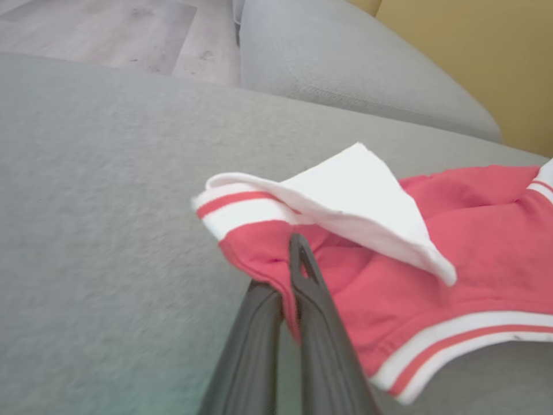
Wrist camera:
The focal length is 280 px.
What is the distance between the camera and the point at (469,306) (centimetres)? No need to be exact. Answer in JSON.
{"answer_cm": 13}

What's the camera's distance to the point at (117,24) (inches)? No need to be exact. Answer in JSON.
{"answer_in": 53}

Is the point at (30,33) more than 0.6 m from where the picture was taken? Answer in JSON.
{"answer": true}

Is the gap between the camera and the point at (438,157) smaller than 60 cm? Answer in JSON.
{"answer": true}

